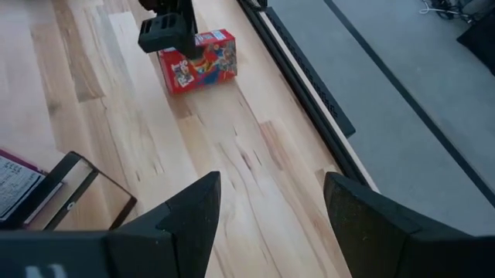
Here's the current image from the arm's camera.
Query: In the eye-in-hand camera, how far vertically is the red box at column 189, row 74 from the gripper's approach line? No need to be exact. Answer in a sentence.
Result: Jog 13 millimeters up.
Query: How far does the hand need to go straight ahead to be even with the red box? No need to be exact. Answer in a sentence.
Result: The red box is 342 millimeters ahead.
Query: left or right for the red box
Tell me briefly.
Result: Confirmed: left.
